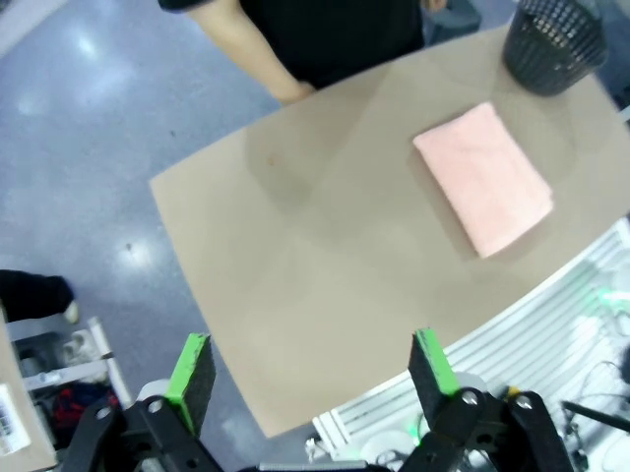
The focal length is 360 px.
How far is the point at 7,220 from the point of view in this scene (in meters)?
1.702

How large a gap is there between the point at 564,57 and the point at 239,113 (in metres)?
1.493

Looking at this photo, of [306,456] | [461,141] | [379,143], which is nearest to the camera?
[461,141]

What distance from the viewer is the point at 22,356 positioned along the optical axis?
1.399 metres

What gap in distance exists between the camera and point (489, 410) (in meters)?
0.101

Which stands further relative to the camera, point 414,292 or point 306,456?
point 306,456

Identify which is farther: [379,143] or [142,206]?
[142,206]

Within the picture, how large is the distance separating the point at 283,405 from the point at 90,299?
1.456 meters

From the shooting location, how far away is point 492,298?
654mm

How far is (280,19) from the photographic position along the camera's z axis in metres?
0.580

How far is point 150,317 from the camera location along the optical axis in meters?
1.559

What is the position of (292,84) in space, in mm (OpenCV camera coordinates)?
(-45, -336, 711)

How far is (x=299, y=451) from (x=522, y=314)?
3.911ft

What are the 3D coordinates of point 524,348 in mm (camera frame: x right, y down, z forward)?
(530, 270, 767)

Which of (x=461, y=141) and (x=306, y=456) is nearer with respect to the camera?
(x=461, y=141)

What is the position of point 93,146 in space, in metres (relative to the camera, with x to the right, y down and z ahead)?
(-1.273, -0.551, 1.735)

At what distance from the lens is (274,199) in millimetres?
708

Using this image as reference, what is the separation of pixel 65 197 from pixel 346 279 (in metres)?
1.833

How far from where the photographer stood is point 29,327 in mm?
1579

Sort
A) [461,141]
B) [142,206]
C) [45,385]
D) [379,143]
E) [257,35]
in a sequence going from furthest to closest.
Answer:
[142,206] > [45,385] > [379,143] > [461,141] > [257,35]

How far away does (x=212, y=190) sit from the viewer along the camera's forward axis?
71.8 centimetres

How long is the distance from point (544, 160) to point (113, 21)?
8.806 ft

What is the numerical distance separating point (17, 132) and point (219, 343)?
243.4 centimetres
